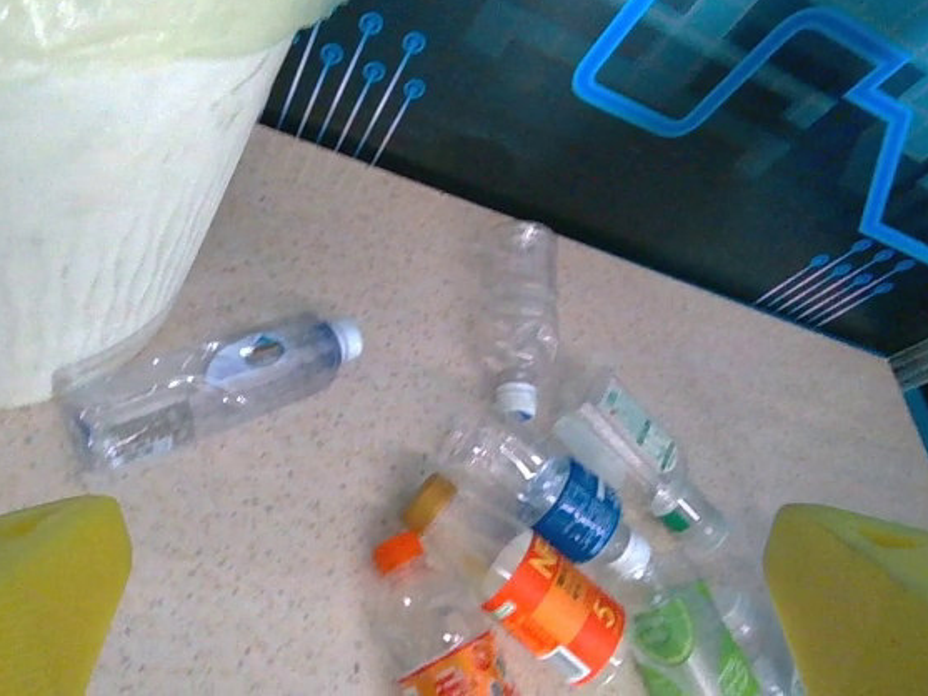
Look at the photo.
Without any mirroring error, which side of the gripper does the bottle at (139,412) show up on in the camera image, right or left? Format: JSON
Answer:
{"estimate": "left"}
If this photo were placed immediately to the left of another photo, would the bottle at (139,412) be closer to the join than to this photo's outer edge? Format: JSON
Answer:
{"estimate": "no"}
